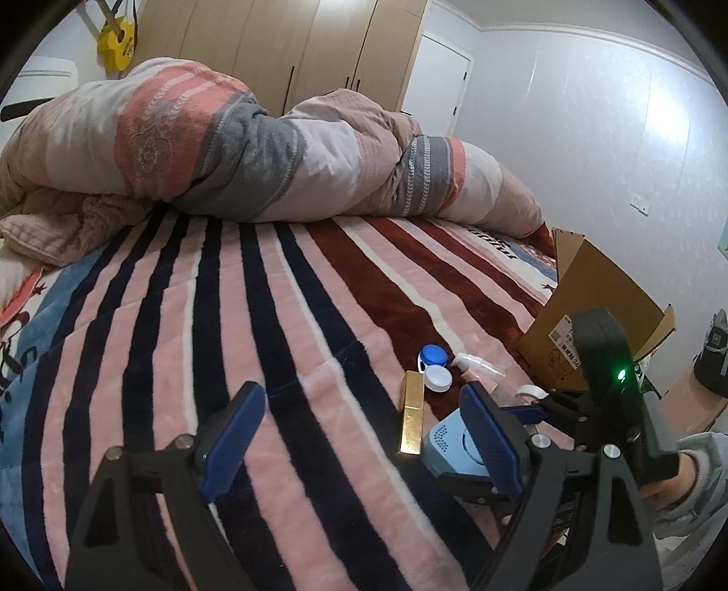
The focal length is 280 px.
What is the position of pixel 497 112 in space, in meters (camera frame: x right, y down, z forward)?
(1.329, -1.928, 2.010)

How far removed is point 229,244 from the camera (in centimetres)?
43.2

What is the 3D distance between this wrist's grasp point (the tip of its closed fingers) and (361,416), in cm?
11.4

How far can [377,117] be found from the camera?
0.571 metres

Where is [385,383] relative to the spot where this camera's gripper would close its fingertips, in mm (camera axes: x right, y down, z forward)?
(22, 39, 132)

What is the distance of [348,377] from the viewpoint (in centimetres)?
25.7

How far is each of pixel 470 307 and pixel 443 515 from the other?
0.997ft

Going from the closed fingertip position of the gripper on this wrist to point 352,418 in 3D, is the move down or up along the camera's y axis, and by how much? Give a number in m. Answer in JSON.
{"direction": "down", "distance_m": 0.059}

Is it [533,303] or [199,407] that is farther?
[533,303]

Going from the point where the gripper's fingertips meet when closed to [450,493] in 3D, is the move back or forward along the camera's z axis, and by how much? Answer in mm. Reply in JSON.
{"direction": "forward", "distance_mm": 23}

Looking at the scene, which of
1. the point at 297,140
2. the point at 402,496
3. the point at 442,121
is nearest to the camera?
the point at 402,496

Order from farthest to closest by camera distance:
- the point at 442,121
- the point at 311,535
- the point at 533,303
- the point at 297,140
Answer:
the point at 442,121 > the point at 533,303 > the point at 297,140 > the point at 311,535

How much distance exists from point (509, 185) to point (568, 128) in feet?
5.810

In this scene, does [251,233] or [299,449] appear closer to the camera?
[299,449]

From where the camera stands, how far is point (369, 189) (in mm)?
562

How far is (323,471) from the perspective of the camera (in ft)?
0.593

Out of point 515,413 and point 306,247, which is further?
point 306,247

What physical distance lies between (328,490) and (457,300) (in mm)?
319

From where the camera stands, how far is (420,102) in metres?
2.270

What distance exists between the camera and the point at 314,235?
1.705 ft

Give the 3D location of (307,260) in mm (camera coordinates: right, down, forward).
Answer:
(-88, -75, 435)

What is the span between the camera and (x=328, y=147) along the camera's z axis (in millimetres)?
479

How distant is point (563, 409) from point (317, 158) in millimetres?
507

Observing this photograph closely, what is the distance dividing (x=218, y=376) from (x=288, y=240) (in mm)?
320

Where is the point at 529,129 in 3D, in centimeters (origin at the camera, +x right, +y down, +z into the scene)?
(148.0, -158.4, 177.1)

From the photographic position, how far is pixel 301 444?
195 mm

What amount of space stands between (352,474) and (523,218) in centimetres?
89.0
